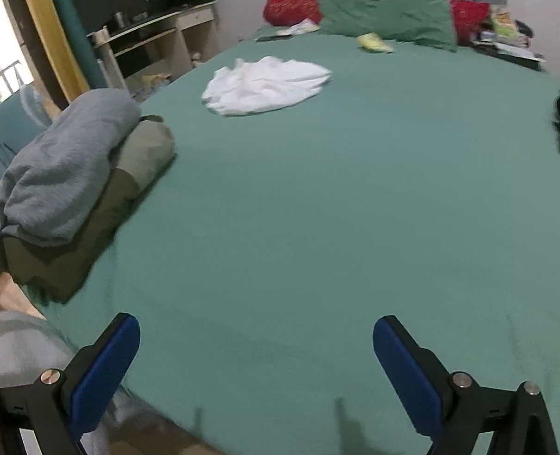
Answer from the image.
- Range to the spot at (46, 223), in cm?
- 24 cm or so.
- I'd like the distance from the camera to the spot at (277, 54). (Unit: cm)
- The depth is 85 cm.
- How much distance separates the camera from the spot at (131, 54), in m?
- Its depth is about 1.48 m.
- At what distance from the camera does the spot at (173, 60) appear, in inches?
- I'd estimate 64 in.
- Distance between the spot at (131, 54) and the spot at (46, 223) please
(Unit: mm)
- roughly 1861 mm
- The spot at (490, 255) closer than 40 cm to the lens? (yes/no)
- yes
